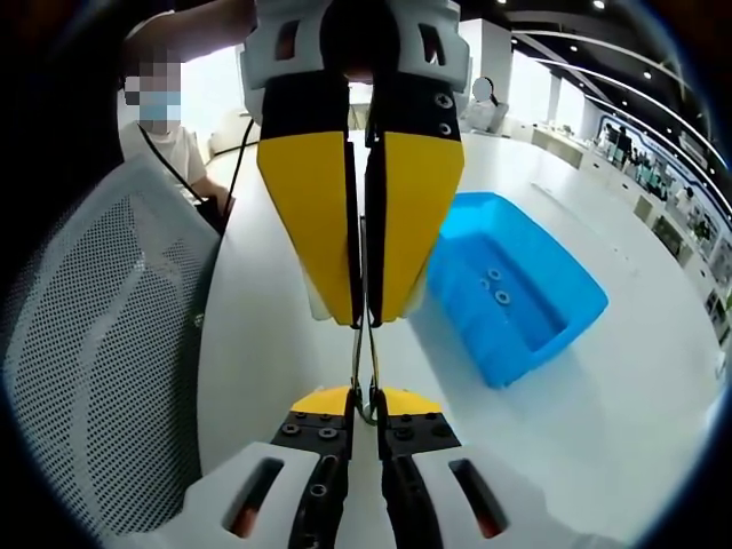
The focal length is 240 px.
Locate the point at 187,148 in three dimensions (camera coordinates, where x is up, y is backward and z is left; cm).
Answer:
(45.5, -56.6, 62.9)

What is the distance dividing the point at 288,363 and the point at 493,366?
0.441 feet

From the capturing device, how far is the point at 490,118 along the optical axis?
62.88 inches

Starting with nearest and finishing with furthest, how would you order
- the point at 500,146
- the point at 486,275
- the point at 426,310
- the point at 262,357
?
the point at 262,357 → the point at 426,310 → the point at 486,275 → the point at 500,146

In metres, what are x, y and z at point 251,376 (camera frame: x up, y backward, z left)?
(-0.067, -0.144, 0.082)

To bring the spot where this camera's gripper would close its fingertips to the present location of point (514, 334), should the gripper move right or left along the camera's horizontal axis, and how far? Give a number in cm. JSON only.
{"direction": "right", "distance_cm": 7.1}

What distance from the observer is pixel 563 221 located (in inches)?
11.89

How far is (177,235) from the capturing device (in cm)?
19.9

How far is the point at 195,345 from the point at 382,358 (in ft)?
0.567

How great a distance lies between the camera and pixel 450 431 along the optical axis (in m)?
0.066

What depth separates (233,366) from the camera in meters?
0.148

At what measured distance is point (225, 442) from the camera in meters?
0.108

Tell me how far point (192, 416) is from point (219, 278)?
0.137m

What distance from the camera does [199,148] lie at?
2.738m

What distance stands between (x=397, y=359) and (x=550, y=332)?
13.6 centimetres

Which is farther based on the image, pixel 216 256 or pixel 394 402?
pixel 216 256

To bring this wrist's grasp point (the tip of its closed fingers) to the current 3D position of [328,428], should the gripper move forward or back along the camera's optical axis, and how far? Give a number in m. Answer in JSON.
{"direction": "back", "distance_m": 0.056}

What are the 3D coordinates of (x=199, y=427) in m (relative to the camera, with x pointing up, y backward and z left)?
(-0.100, -0.111, 0.115)

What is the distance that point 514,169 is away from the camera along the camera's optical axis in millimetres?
458

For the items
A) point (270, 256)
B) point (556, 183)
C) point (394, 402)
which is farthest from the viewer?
point (556, 183)

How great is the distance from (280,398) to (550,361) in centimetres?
20.2

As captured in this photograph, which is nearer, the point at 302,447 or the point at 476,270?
the point at 302,447

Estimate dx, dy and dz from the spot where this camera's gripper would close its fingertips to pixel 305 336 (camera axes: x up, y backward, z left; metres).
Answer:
(0.020, -0.043, 0.050)

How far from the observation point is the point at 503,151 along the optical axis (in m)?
0.581

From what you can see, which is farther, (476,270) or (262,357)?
(476,270)

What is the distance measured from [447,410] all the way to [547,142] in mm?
3246

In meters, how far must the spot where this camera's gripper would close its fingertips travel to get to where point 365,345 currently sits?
0.043
